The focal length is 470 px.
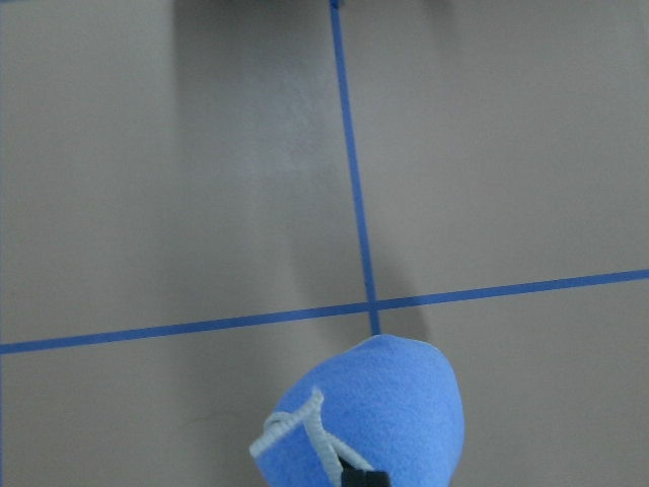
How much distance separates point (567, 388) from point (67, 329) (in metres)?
0.53

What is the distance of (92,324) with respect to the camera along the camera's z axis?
0.49 meters

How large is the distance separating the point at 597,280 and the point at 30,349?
0.60 meters

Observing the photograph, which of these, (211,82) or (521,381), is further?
(211,82)

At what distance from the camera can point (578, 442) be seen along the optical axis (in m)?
0.48

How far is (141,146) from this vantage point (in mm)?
525

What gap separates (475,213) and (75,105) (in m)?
0.47

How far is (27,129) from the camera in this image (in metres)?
0.53

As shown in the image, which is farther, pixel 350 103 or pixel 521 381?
pixel 350 103

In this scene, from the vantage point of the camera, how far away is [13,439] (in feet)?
1.55

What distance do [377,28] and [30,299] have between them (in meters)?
0.49

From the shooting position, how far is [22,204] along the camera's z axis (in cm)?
51.3

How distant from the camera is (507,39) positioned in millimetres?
550

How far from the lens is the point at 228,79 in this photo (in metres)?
0.54

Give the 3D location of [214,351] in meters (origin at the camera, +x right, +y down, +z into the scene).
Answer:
(-0.116, 0.114, 0.489)

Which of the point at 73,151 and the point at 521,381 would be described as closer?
the point at 521,381

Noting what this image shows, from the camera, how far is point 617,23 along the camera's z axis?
0.56 m

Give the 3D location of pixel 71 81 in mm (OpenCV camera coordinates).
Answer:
(-292, -184, 537)

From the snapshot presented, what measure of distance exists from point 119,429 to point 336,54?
18.52 inches

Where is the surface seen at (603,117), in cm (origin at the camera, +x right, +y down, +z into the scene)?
(31.9, -14.3, 53.6)

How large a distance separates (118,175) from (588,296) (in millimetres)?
529
